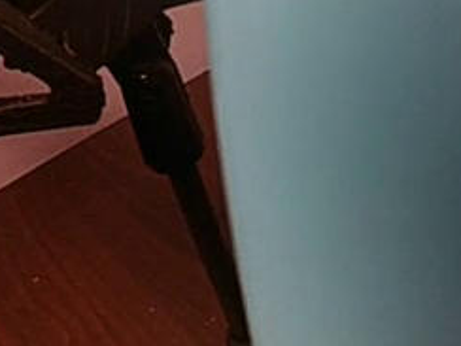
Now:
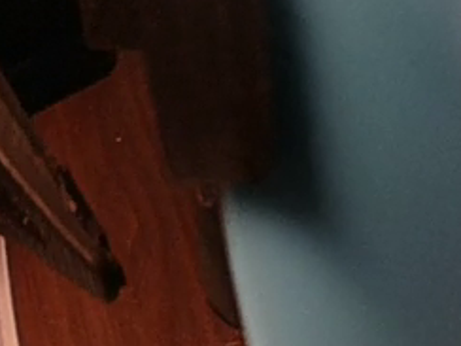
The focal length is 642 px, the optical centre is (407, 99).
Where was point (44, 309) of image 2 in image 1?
out of view
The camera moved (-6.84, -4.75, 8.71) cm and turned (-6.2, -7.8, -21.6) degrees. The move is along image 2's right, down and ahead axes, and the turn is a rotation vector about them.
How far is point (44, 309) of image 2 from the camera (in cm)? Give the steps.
Same point in image 1: out of view, so can't triangulate
Depth ≈ 34.4 cm
